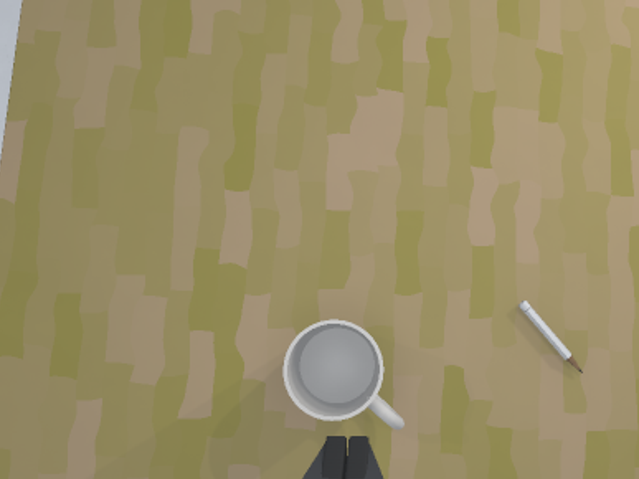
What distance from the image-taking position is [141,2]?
0.534 meters

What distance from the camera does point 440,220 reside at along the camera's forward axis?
0.464 meters

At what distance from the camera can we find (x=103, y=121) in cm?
50.9

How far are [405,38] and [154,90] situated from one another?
0.252 metres

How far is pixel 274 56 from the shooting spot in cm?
51.3

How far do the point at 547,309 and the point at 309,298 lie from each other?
0.230 meters

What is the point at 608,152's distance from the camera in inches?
18.39

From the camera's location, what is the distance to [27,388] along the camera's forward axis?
45.8 cm

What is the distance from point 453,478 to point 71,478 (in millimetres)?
337

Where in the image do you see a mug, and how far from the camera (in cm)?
(337, 372), 43.6 cm

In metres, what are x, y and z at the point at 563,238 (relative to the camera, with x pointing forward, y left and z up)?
(0.451, -0.244, 0.001)

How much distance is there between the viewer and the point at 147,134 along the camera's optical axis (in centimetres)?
50.3

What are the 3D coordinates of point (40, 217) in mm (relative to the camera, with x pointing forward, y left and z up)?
(492, 251, 16)

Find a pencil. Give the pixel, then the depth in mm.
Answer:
[549, 334], 424 mm

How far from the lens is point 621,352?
0.422 meters
